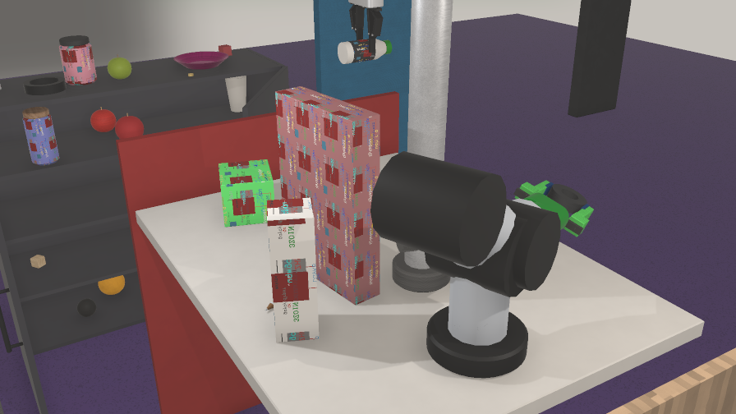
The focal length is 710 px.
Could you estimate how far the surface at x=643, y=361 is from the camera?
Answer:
Roughly 1043 mm from the viewpoint.
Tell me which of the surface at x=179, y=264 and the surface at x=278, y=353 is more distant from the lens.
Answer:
The surface at x=179, y=264 is further away.
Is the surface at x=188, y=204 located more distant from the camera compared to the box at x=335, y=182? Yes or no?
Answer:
yes
